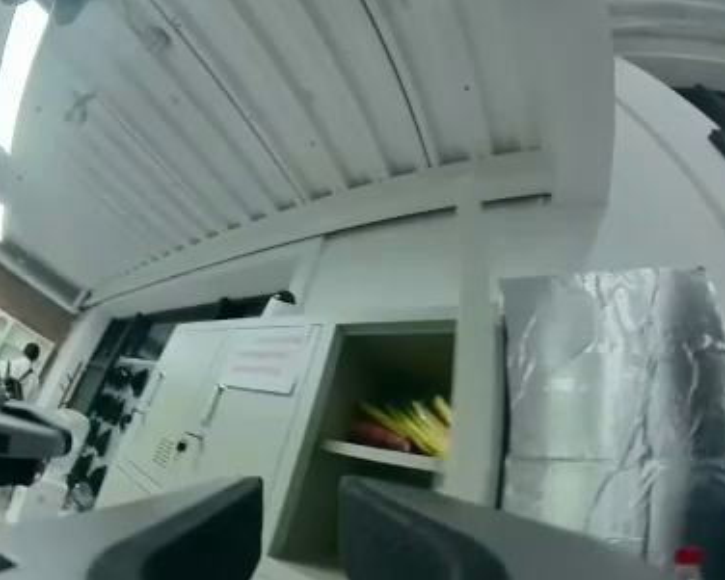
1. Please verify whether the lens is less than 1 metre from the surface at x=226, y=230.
nope
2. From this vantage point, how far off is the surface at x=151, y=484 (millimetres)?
approx. 455 millimetres
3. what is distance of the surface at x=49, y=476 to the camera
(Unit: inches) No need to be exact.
approx. 38 inches
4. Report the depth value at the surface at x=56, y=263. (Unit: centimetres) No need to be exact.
approx. 279 centimetres
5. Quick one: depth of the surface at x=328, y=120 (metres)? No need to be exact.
approx. 1.31 metres
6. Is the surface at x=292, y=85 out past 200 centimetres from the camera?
nope
